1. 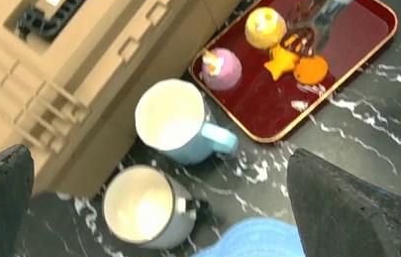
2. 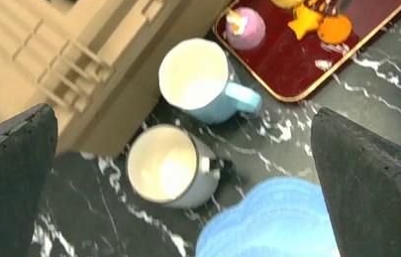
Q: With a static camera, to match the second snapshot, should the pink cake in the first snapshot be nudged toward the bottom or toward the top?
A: toward the top
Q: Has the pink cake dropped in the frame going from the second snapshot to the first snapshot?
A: yes
